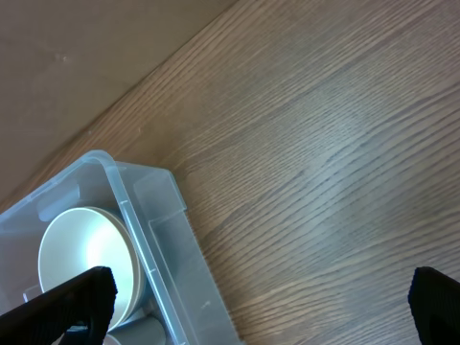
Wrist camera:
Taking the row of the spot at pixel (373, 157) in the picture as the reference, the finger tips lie below it.
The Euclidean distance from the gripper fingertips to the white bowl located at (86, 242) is 43.2 cm.
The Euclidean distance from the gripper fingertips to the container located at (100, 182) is 36.6 cm.
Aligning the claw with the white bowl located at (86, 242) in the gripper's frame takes 24.8 cm to the left and 20.7 cm down.
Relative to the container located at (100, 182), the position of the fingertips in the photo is lower.
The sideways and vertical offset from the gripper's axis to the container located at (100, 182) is 20.5 cm to the left and 10.8 cm down.
